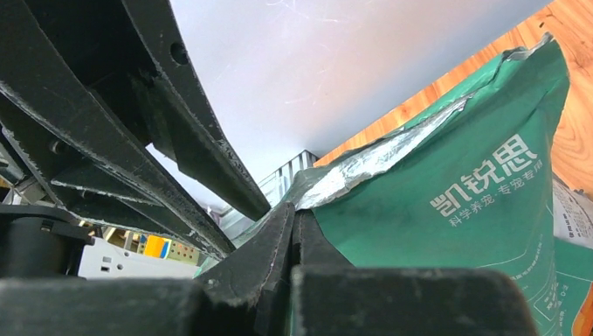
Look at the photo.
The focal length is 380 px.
### Which has the larger distance to the camera, the spot at (34, 241) or the spot at (231, 92)? Answer in a sentence.
Between the spot at (34, 241) and the spot at (231, 92), the object deeper in the scene is the spot at (231, 92).

### distance camera the spot at (278, 68)
[metres] Roughly is fine. Answer in a sentence.
Looking through the camera, the spot at (278, 68) is about 0.58 m away.

### Give the 3D distance separating the spot at (231, 92) and the spot at (240, 267). [metres] Roughly is fine. Answer in a sentence.
The estimated distance from the spot at (240, 267) to the spot at (231, 92) is 0.56 m.

### How much distance separates the camera from the spot at (422, 183)? [metres] Roughly is fine. Answer in a sentence.
The camera is separated from the spot at (422, 183) by 0.13 m.

### how far between the spot at (278, 68) and the spot at (153, 2)
[metres] Roughly is fine. Answer in a sentence.
The spot at (278, 68) and the spot at (153, 2) sit about 0.45 m from each other.

### Is the spot at (240, 267) nearer the camera than the spot at (153, 2) is? True or false?
true

### What is the depth value of the spot at (274, 62)? [metres] Roughly is fine. Answer in a sentence.
From the viewpoint of this photo, the spot at (274, 62) is 0.57 m away.

